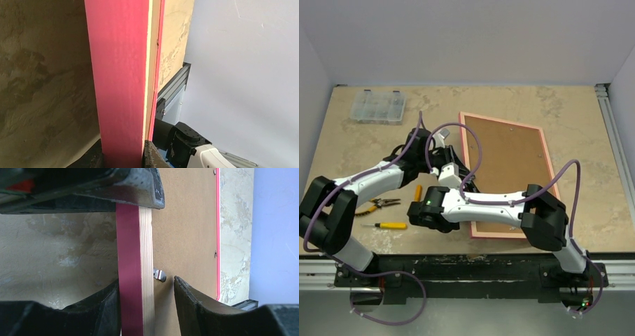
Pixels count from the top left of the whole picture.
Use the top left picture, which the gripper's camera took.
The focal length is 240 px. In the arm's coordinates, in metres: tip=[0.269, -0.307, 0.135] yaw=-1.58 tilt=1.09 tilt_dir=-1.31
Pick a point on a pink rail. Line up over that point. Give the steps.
Pink rail: at (122, 76)
Where the gripper would land: (2, 94)
Error right in the image ≈ -0.023 m, ignoring height (the point only appears right of the landing spot because of the viewpoint)
Error up in the image ≈ 0.061 m
Image right, in the arm's axes = (cos(yaw), sin(yaw)) = (cos(-1.58), sin(-1.58)) = (-0.009, -1.000)
Image up, in the arm's axes = (-sin(yaw), cos(yaw)) = (1.000, -0.009)
Move = error right × image right + error up × image up = -0.023 × (-0.009, -1.000) + 0.061 × (1.000, -0.009) = (0.061, 0.022) m
Target = tip + move = (0.269, -0.307) + (0.061, 0.022) = (0.330, -0.285) m
Distance to move = √(0.061² + 0.022²) = 0.065 m
Lined up to begin with (within 0.02 m)? 0.065 ≥ 0.02, so no
